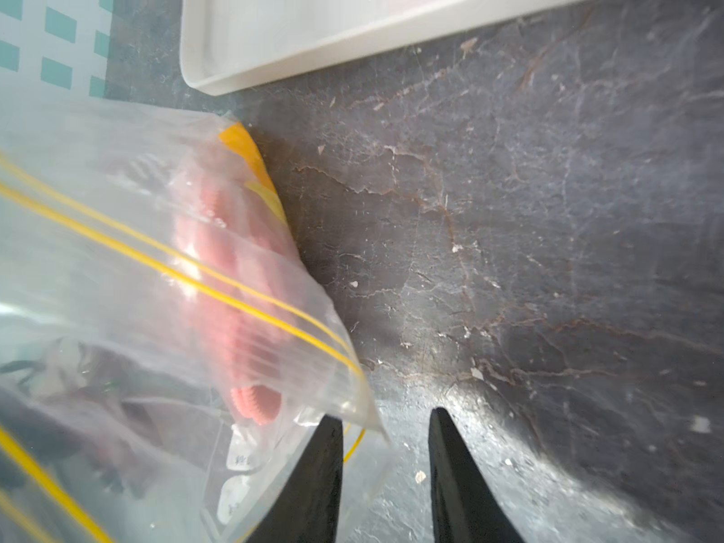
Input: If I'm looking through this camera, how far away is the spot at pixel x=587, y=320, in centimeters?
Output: 9.9 cm
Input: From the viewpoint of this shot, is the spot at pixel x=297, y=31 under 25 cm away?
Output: Yes
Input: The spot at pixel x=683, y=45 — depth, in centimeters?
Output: 8.3 cm
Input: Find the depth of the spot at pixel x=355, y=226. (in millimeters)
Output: 162 mm
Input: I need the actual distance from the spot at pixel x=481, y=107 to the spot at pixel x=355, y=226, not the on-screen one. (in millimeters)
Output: 78 mm
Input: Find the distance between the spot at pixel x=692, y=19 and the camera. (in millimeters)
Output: 82 mm
